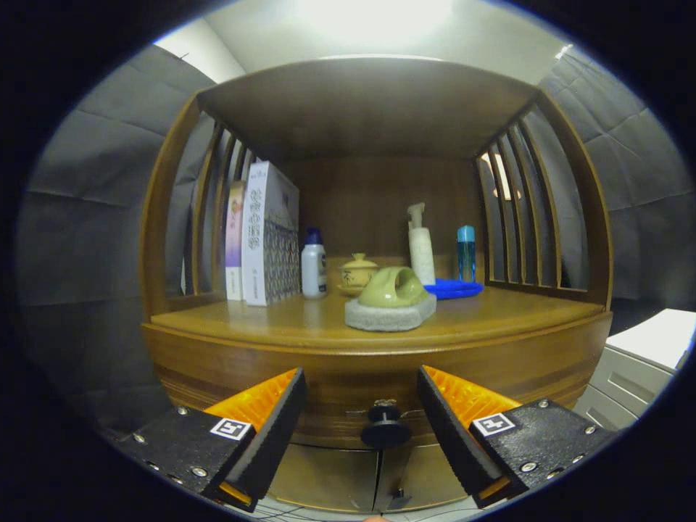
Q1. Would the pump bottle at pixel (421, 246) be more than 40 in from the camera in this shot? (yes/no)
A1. no

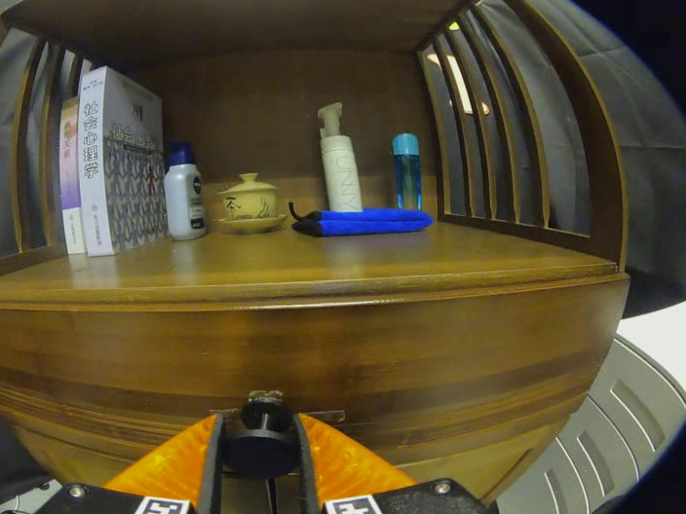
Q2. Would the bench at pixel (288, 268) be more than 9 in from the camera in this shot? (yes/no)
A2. no

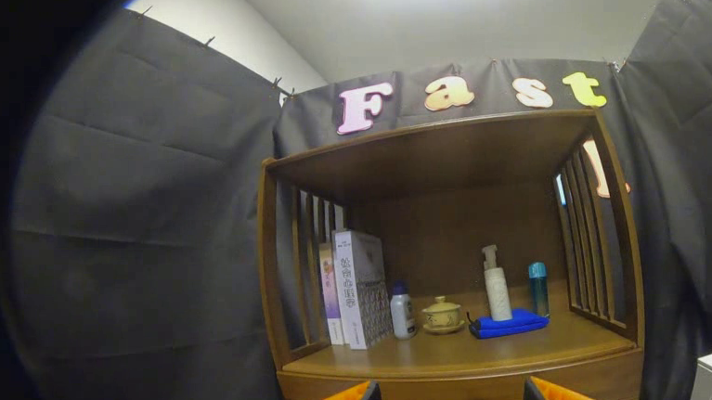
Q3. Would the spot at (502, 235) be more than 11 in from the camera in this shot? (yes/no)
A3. yes

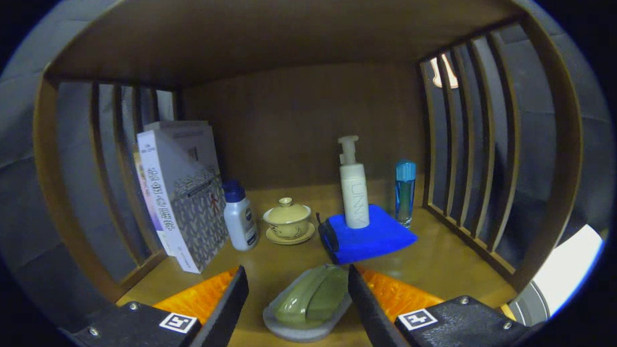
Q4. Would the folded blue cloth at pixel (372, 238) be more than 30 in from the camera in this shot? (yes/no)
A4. no

